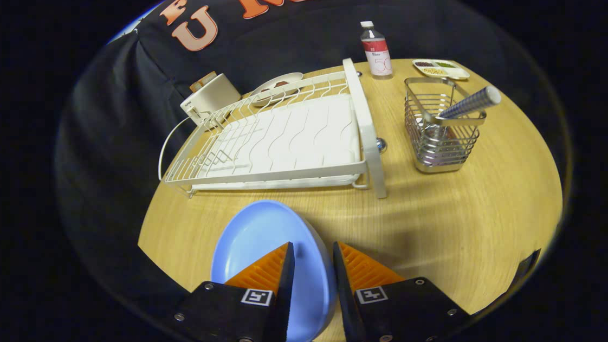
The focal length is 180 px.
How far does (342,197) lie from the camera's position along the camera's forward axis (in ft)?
0.709

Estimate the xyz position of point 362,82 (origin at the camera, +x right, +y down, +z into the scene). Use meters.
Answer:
(0.148, -0.263, 0.385)

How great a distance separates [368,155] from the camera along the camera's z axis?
14.5cm

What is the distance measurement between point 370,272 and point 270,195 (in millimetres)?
195

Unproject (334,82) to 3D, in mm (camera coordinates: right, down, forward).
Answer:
(82, -283, 434)

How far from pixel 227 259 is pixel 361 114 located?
25.6 centimetres

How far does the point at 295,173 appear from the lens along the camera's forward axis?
18.9cm

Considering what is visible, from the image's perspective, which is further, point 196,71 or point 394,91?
point 196,71

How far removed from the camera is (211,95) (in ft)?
1.517

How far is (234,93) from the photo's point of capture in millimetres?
591

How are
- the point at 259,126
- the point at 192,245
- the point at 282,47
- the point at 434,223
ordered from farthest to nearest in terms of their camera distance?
the point at 282,47
the point at 259,126
the point at 192,245
the point at 434,223

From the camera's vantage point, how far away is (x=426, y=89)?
29.3 centimetres

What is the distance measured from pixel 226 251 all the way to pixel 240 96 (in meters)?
0.663

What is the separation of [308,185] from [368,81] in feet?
1.184

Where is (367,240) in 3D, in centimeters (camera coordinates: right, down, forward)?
(7.0, 8.8, 17.4)

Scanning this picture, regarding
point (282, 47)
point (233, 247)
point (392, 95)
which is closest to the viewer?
point (233, 247)

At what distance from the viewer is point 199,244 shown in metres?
0.253

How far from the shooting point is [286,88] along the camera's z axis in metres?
0.318

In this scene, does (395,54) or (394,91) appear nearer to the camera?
(394,91)

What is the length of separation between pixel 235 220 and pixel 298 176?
4.33 inches

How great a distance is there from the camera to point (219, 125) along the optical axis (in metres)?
0.436

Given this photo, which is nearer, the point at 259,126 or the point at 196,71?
the point at 259,126

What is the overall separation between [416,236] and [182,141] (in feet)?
3.552
